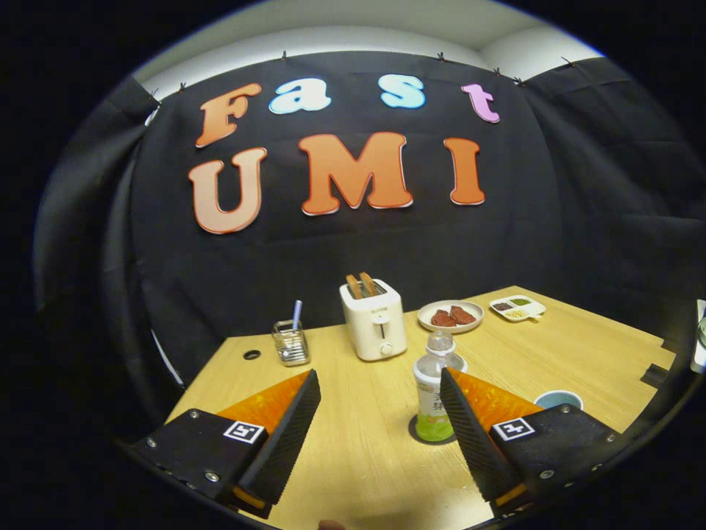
Operator: distance camera point (x=568, y=254)
(in m) Digits only.
Robot: 0.888
Operator: the camera and point (x=462, y=378) less than 0.19 m apart? (yes/no)
Robot: Yes
Operator: In this picture, how far from the camera is point (x=508, y=163) (m)? Digits only.
Robot: 0.814
Operator: What's the camera's distance to point (x=551, y=291) (m)? Digits only.
Robot: 0.933
Operator: What's the range from the camera to point (x=246, y=152) (m)? Digits only.
Robot: 0.681
Operator: How far apart, point to point, are point (x=312, y=232) and point (x=246, y=152) (m)? Digits only.
Robot: 0.412
